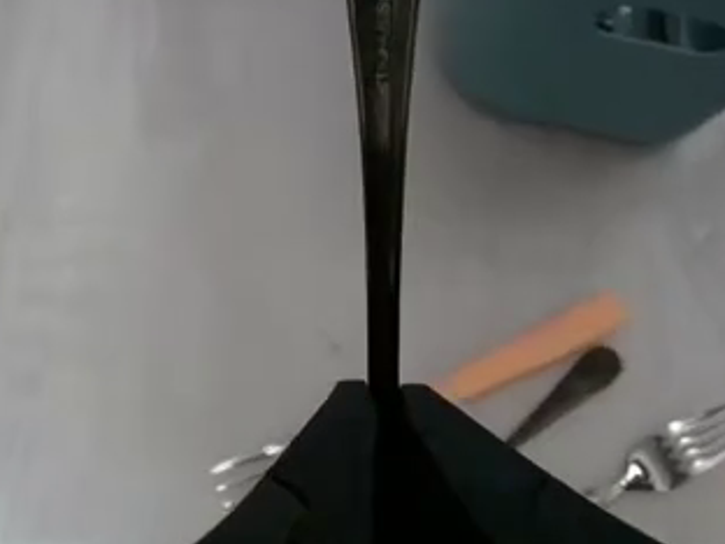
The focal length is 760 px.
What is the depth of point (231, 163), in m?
0.371
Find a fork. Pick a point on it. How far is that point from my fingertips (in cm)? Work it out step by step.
Where the fingertips would meet: at (385, 418), depth ≈ 11.0 cm
Fork: at (698, 440), depth ≈ 35.6 cm
Forward = object depth − fingertip depth = 35.6 − 11.0 = 24.6 cm
Right of the fingertips ≈ 17.2 cm
Down from the fingertips ≈ 5.4 cm
Total distance = √(forward² + right² + down²) = √(24.6² + 17.2² + 5.4²) = 30.5 cm
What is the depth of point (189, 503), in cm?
30.2
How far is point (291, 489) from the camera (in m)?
0.073
